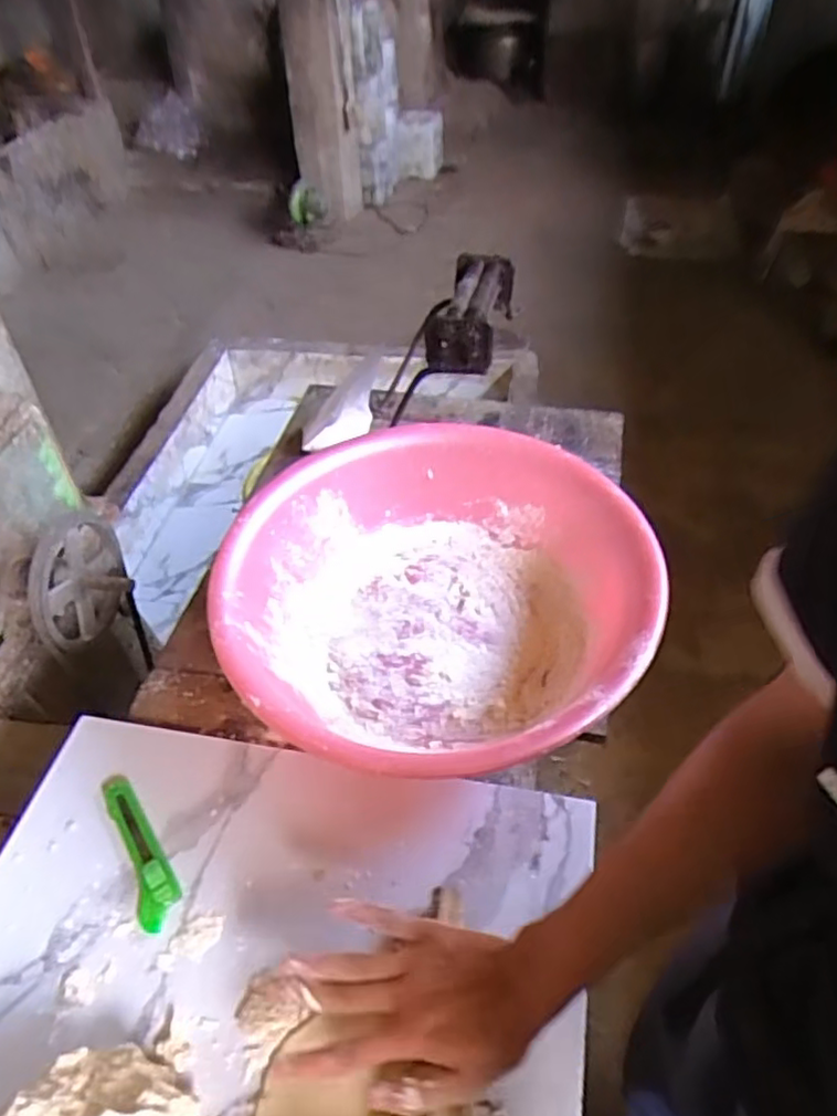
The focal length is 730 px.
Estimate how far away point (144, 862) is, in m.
0.616
